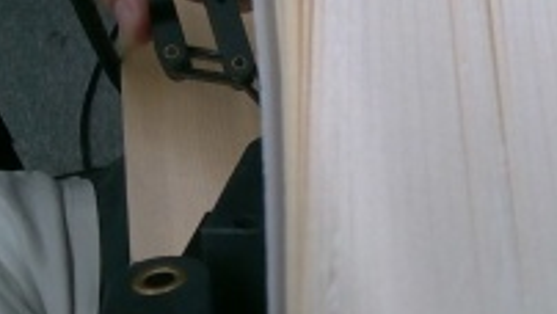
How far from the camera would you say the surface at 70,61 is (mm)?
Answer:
1185
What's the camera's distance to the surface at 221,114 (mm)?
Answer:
347
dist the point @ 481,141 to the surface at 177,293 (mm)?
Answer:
39
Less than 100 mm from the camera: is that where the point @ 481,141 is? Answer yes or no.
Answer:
Yes.
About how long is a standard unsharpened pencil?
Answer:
A standard new pencil is about 19 centimetres long, or roughly 7.5 inches.
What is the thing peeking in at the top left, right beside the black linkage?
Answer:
Part of a person's hand
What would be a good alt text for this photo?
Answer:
Black jointed mechanism beside pale, wood-grained surfaces, seen from very close up.
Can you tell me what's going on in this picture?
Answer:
A close-up view shows pale surfaces with wood-like grain, black mechanical parts with metal pivots, a bit of someone's fingers at the top and a grey floor behind.
